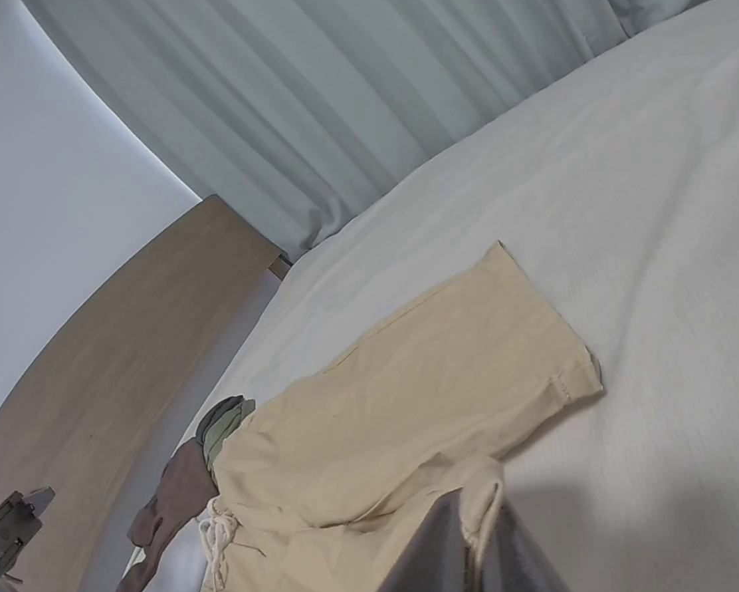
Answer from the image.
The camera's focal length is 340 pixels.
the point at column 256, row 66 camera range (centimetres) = 109.3
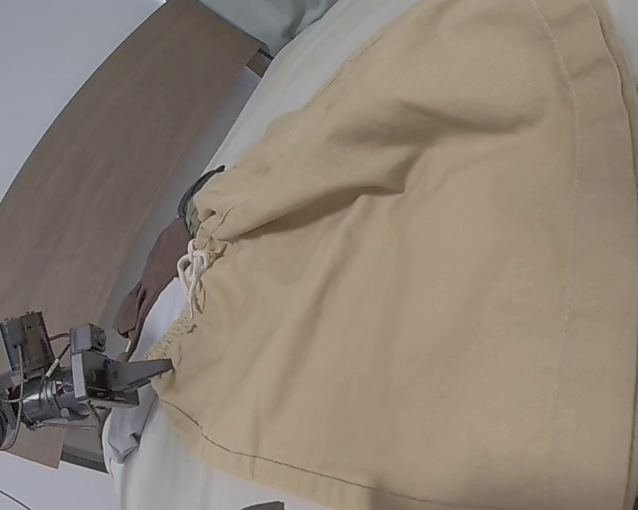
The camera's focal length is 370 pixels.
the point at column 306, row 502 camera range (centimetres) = 14.6
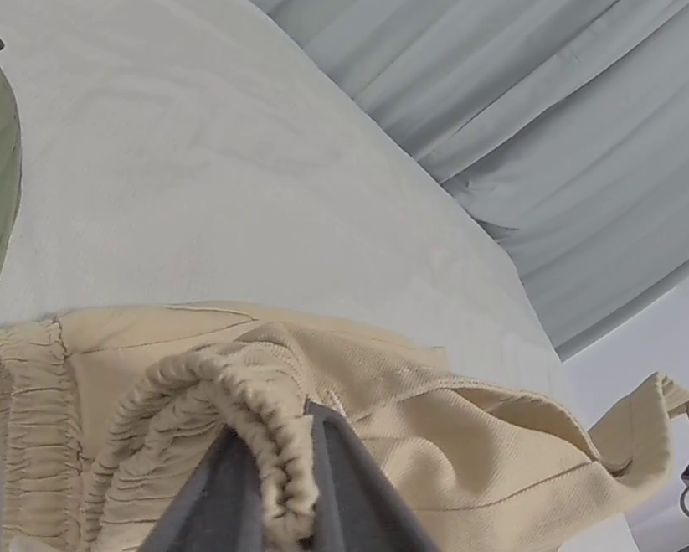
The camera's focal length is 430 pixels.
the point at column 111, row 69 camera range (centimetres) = 31.1
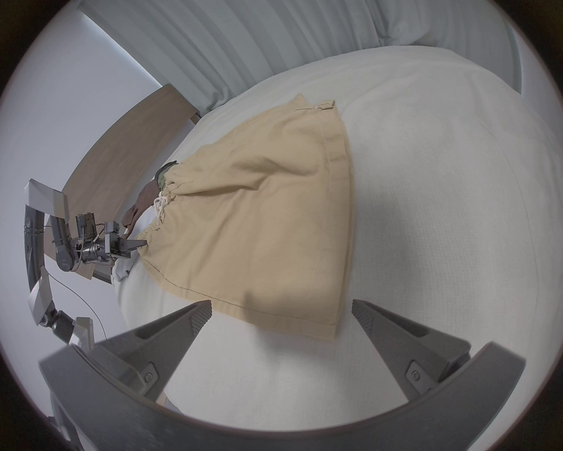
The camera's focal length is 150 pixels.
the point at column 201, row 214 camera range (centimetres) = 21.9
